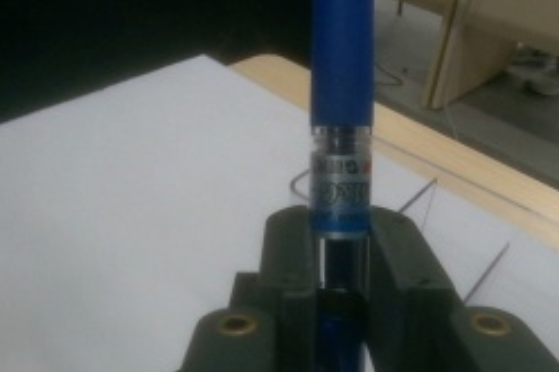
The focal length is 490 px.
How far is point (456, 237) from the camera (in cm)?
30.6
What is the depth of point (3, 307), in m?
0.28
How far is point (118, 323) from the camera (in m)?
0.27
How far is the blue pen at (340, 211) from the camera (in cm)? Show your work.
Actual span ~ 1.1 cm
Edges: (311, 211), (368, 212)
Apparent span = sqrt((368 - 311)**2 + (212 - 211)**2) = 57 px
Depth = focal length * actual span / apparent span = 490 * 1.1 / 57 = 9.5 cm
